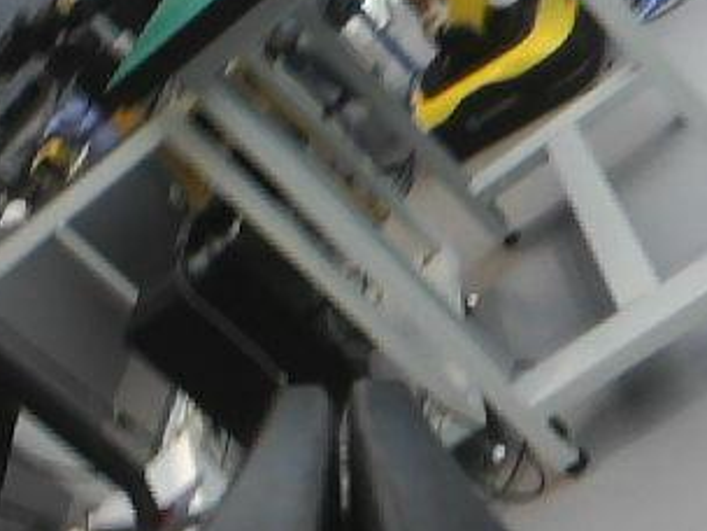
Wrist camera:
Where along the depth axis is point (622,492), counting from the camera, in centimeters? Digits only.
176.8

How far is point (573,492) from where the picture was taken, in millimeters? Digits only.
1841

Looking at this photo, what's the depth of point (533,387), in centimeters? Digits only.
188.1

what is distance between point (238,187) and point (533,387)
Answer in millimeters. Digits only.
573

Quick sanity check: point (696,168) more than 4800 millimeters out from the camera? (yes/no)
no

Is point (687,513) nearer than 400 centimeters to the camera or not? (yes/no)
yes

